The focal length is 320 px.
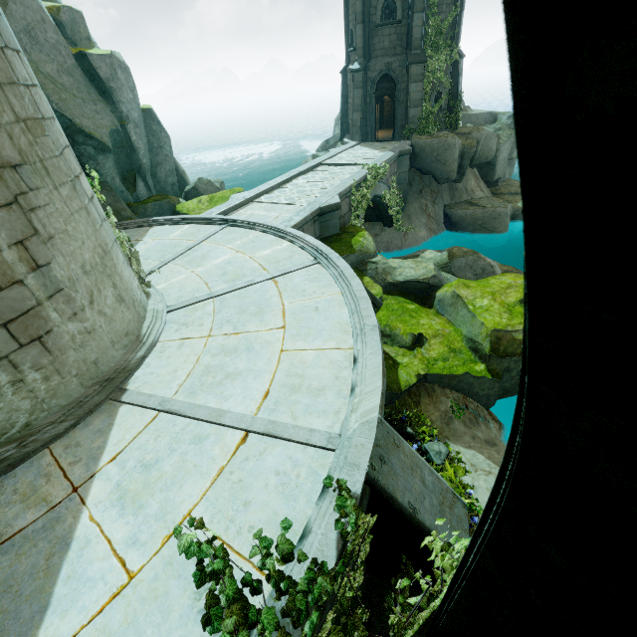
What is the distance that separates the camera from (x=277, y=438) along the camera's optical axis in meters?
4.13

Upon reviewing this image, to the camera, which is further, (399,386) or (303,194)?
(303,194)

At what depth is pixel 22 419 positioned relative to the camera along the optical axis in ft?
14.2

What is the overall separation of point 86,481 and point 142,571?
149cm

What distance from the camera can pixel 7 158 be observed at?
3.81m

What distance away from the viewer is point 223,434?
4.27m

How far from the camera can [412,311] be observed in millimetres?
10227

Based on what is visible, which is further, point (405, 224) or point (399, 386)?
point (405, 224)

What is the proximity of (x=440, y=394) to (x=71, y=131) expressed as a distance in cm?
1425

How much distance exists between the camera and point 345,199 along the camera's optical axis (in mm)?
13008

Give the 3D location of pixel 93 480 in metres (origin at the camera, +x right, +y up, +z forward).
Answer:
(-2.79, -2.00, 3.94)

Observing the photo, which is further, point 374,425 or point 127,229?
point 127,229

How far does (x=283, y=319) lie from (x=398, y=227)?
15193mm

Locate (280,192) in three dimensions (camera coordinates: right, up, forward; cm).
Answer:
(-166, 545, 1378)

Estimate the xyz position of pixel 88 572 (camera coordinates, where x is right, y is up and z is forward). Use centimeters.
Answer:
(-229, -252, 316)

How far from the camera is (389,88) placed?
1925 cm

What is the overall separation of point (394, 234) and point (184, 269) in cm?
1422

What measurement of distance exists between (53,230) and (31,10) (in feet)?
37.3

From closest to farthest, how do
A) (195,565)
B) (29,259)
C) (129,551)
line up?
(195,565) < (129,551) < (29,259)

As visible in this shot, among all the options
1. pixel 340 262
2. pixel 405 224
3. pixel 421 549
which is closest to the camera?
pixel 421 549

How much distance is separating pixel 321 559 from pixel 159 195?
602 inches

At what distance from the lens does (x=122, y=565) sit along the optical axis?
3.18m

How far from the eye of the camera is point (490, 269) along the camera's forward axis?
13.2 m
